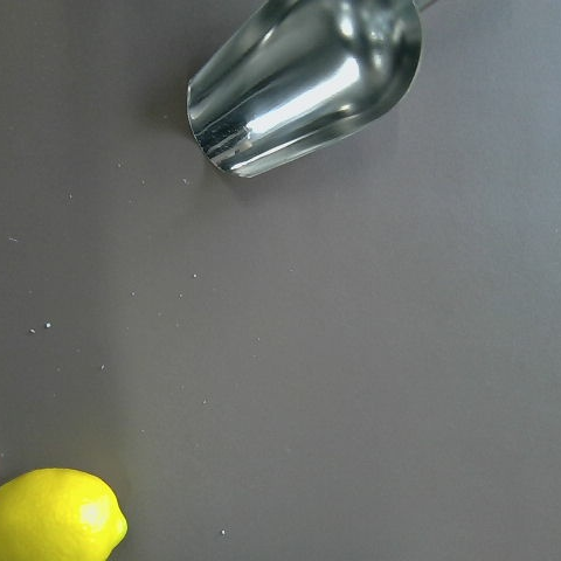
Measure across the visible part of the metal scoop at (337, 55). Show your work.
Actual size ≈ 14.7 cm
Endpoints: (189, 118), (420, 21)
Size in pixels = √((420 - 189)² + (118 - 21)²) = 251 px
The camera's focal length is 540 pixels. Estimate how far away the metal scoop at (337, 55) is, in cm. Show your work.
Depth = focal length × actual size / size in pixels = 540 × 14.7 / 251 = 31.6 cm
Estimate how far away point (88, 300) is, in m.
0.362
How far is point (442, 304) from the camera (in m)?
0.376
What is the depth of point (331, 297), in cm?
37.1
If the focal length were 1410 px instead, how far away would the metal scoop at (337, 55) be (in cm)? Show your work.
Depth = focal length × actual size / size in pixels = 1410 × 14.7 / 251 = 82.6 cm
